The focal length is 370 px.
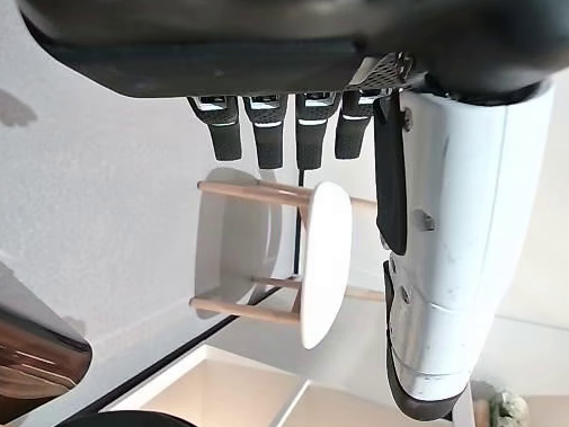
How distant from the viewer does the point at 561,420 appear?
107.2cm

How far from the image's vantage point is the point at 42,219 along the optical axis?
62.3 centimetres

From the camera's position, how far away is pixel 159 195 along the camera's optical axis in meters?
0.857

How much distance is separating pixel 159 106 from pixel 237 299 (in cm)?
67.9

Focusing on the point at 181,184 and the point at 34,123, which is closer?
the point at 34,123

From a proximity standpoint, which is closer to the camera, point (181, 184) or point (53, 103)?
point (53, 103)

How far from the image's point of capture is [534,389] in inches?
45.56

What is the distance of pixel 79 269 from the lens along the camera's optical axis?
27.58 inches

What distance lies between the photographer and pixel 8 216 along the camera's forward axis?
1.895 feet

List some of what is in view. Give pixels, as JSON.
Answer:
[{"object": "stool", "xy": [310, 264]}]

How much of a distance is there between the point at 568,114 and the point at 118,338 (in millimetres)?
1280

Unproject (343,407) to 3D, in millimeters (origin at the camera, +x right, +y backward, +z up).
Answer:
(120, -772, -395)

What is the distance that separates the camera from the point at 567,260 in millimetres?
1064

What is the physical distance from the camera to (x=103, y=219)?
729 millimetres

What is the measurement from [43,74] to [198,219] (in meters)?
0.509

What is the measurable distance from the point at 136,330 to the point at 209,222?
329 mm

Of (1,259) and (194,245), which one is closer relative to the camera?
(1,259)

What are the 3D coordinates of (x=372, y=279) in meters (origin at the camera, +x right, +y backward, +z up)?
(0.345, -1.451, -0.260)
